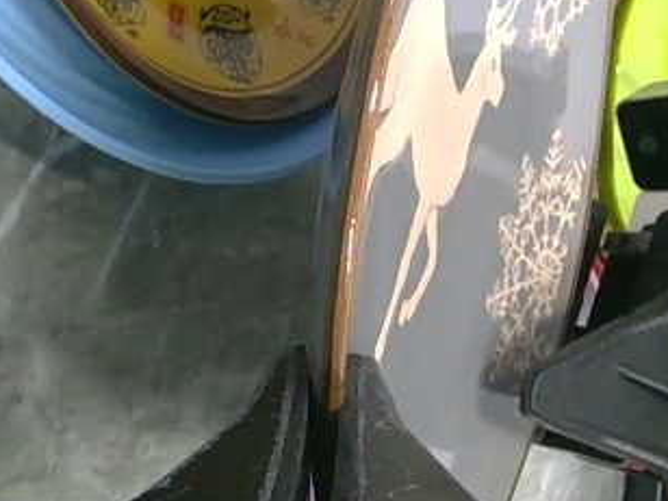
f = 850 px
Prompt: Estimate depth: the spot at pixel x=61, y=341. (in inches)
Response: around 8.4 inches

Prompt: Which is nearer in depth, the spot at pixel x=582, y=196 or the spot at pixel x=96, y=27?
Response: the spot at pixel x=96, y=27

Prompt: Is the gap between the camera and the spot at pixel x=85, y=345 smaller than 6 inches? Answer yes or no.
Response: no

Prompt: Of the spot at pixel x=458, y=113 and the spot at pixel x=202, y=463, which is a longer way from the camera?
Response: the spot at pixel x=458, y=113

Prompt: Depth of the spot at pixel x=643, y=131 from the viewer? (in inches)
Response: around 13.5 inches

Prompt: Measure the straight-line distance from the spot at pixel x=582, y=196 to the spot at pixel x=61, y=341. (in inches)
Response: around 6.6 inches

